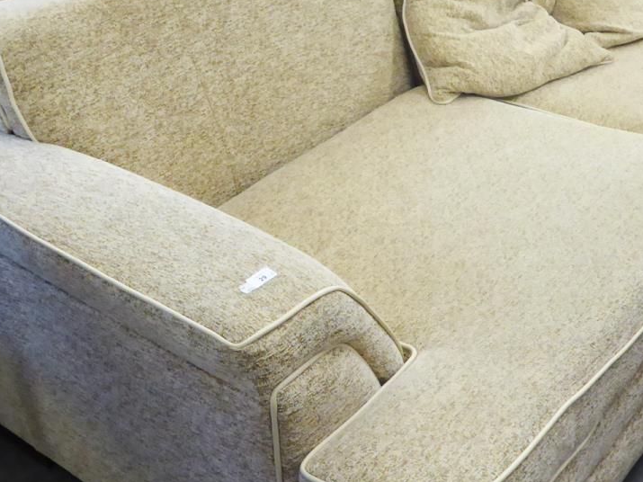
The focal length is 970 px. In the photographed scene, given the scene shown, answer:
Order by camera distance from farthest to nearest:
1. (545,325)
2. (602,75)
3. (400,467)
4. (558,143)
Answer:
(602,75)
(558,143)
(545,325)
(400,467)

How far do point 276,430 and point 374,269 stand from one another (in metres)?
0.41

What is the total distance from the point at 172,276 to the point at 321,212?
503 millimetres

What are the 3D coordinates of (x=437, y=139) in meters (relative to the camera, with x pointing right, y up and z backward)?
(0.22, 0.19, -1.80)

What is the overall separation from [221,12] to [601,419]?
2.86 feet

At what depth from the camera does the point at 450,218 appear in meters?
1.55

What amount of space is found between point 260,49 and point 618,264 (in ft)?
2.30

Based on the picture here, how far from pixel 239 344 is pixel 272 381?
0.20ft

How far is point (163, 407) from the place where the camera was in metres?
1.23

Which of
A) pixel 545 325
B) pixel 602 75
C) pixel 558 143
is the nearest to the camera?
pixel 545 325

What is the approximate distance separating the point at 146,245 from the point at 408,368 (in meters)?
0.36

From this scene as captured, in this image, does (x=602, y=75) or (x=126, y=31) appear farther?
(x=602, y=75)

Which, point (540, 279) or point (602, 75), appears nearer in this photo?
point (540, 279)

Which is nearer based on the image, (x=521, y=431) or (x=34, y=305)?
(x=521, y=431)

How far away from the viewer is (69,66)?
1426mm

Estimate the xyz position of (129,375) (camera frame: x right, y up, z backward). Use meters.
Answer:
(-0.24, -0.17, -1.24)

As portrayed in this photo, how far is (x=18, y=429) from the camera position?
5.30 feet

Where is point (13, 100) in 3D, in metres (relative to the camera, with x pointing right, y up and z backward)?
(-0.43, 0.20, -1.38)

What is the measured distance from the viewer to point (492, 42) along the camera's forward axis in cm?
200

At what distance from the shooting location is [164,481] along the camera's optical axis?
1341 mm

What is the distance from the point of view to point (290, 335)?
107 centimetres

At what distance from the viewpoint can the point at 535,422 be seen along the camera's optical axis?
1136 millimetres

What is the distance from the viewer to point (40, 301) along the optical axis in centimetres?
131
